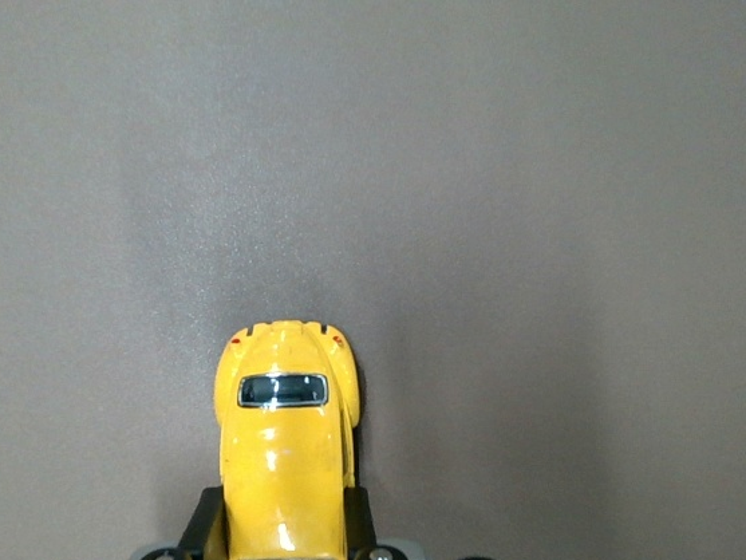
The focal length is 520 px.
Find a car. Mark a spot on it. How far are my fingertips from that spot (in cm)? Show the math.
Where the fingertips would meet: at (286, 512), depth ≈ 16.4 cm
Car: at (285, 389), depth ≈ 14.7 cm
Forward = object depth − fingertip depth = 14.7 − 16.4 = -1.7 cm
Right of the fingertips ≈ 0.1 cm
Down from the fingertips ≈ -4.1 cm
Distance = √(forward² + right² + down²) = √((-1.7)² + 0.1² + (-4.1)²) = 4.4 cm
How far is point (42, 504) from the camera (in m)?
0.182
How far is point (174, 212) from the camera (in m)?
0.182
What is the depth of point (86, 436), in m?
0.182
